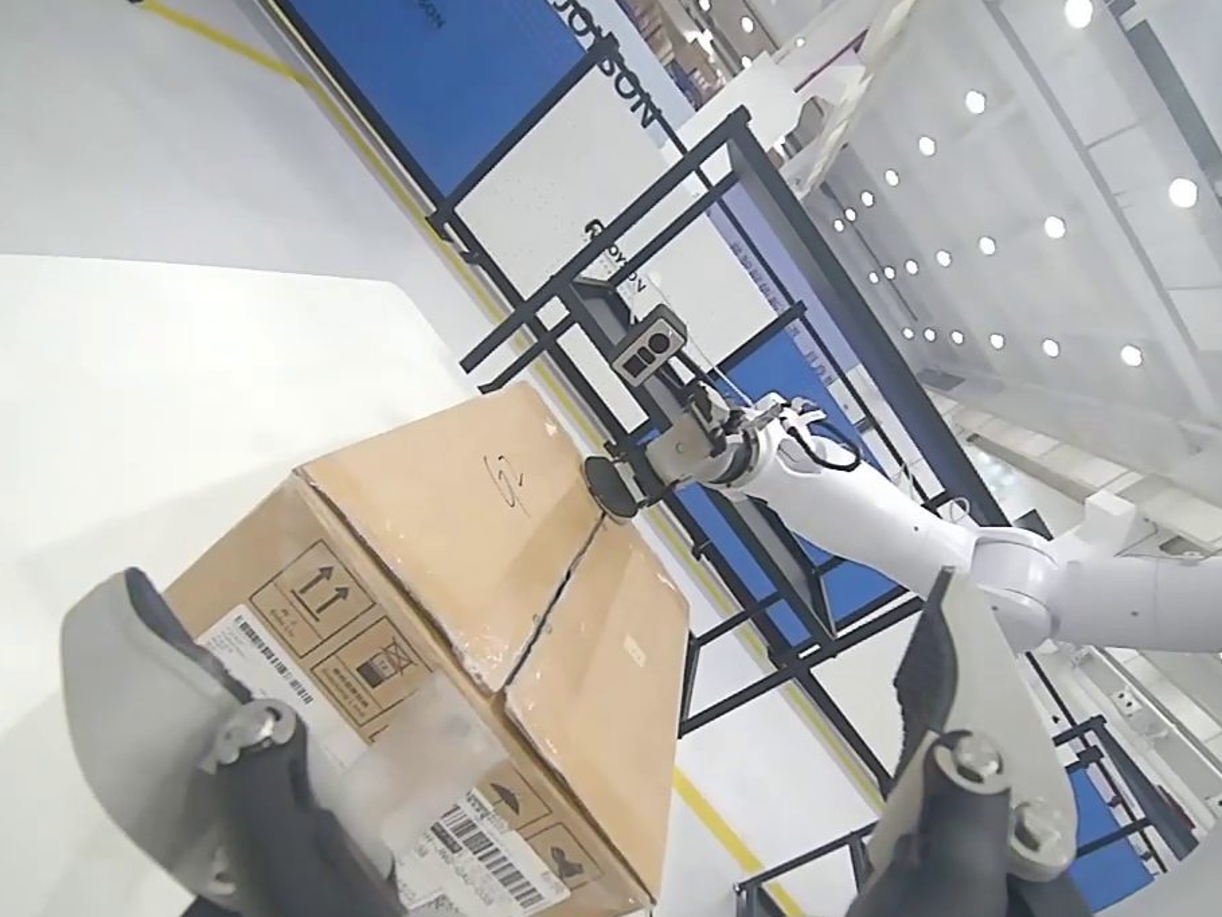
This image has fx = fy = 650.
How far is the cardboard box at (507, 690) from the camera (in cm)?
28.0
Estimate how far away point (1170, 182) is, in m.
4.298
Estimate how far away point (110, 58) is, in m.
1.630
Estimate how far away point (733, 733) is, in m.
2.565
